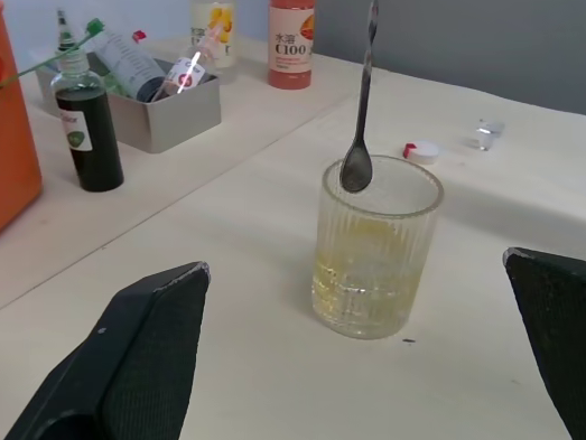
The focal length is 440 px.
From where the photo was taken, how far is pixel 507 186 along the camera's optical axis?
0.433 meters

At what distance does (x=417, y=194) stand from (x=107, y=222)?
252 mm

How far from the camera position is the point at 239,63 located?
2.354ft

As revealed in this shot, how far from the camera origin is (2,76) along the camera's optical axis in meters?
0.327

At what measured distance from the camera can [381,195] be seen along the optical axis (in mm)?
275

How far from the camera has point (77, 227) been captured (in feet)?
1.187

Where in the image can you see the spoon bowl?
(356, 171)

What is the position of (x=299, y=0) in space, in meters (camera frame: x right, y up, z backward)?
(0.009, 0.289, -0.583)

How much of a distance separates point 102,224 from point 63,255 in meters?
0.043

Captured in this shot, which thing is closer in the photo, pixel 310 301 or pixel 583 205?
pixel 310 301

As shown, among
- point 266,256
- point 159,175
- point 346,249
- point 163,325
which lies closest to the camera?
point 163,325

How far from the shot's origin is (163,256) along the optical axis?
33.5 centimetres

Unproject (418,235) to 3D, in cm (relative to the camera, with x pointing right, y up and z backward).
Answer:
(7.0, -0.9, -24.5)

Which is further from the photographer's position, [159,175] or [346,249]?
[159,175]

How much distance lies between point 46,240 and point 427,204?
0.284 m

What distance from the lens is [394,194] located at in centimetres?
27.2

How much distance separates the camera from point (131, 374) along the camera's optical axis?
64 mm

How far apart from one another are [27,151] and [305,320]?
264 mm
